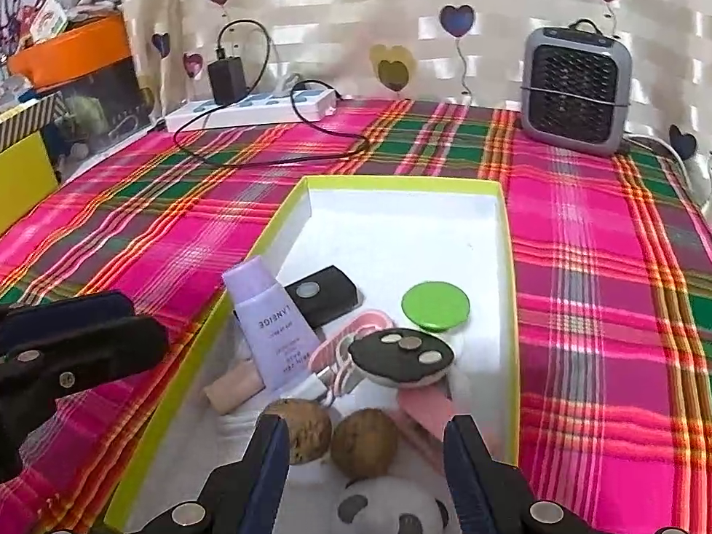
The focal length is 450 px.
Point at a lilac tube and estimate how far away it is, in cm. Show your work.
Position in the image: (273, 337)
Endpoints: (243, 336), (299, 311)
Apparent span = √((299 - 243)² + (336 - 311)²) = 61 px
Physical span ≈ 2.9 cm
Depth = focal length · physical span / apparent span = 450 · 2.9 / 61 = 21.4 cm
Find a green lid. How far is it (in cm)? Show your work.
Position in the image: (439, 304)
Endpoints: (401, 307), (469, 307)
Apparent span = 469 - 401 = 68 px
Physical span ≈ 3.3 cm
Depth = focal length · physical span / apparent span = 450 · 3.3 / 68 = 21.8 cm
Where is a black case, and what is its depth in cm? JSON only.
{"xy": [322, 291], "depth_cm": 24.2}
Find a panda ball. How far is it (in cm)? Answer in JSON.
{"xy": [389, 524], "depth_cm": 15.3}
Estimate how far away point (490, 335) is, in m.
0.240
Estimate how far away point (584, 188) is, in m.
0.364
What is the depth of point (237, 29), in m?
0.565
